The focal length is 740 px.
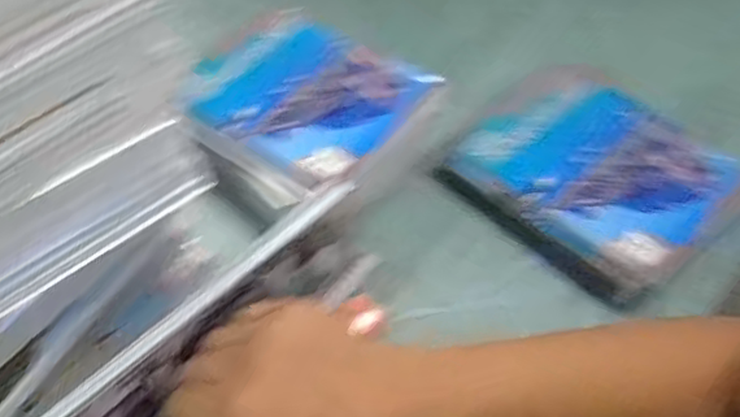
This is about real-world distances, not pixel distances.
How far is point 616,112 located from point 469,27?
0.28m

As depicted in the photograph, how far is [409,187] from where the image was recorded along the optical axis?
65.5 cm

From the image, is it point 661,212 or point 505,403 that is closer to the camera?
point 505,403

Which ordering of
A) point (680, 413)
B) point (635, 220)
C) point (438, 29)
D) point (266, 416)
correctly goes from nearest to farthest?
1. point (266, 416)
2. point (680, 413)
3. point (635, 220)
4. point (438, 29)

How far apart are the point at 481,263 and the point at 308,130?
0.577 ft

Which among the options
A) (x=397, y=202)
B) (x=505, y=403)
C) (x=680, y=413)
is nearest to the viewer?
(x=505, y=403)

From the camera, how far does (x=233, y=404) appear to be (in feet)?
1.03

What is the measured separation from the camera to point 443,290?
578mm

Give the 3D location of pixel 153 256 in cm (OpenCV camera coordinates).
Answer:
(-14.4, 3.2, 48.6)

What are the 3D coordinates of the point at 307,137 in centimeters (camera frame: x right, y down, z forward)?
(-5.1, -5.8, 59.5)

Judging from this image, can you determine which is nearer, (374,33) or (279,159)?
(279,159)

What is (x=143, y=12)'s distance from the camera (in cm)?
33.5

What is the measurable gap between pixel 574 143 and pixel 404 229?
160mm

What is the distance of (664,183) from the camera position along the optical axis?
1.990 feet

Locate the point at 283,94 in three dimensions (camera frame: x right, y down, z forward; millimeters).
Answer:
(-74, -97, 628)

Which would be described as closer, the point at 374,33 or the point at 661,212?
the point at 661,212

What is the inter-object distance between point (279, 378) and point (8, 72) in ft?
0.57

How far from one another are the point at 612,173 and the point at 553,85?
123 millimetres

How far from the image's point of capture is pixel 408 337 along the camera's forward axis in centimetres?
56.3

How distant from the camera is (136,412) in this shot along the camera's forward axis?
1.207ft

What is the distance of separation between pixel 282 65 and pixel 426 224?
190 mm

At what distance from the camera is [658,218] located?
1.908 feet

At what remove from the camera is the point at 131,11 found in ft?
1.08
